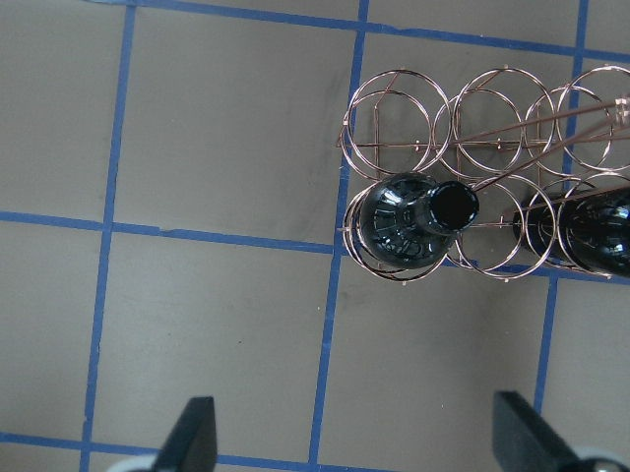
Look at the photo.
From the camera's point of view, is point [573, 457] more than 20 cm away? True or false? Answer: False.
How far does point [427, 442] lie from the point of view of this shot (centimetres)? A rough figure will do. Reply in plain English. Answer: Roughly 49 cm.
Please tell me the depth of point [126, 106] as seen from the camera. In centimetres, please. A rough figure will do. Reply in plain English. Answer: Around 48 cm.
checking depth order, point [379, 236] or point [20, 259] nearer the camera? Reply in plain English. Answer: I'd say point [379, 236].
Give me the depth of point [478, 396]. In centimetres, please. A rough figure will do. Reply in plain English. Answer: Estimated at 49 cm.
What distance is point [538, 53] from the camera at (centimetres)? A rough figure will do. Reply in plain English. Answer: Close to 48 cm.
Roughly how far is point [126, 106] from point [538, 53] in the actual scene (centimetres)? A rough figure will do. Reply in plain English. Answer: They're about 44 cm apart.
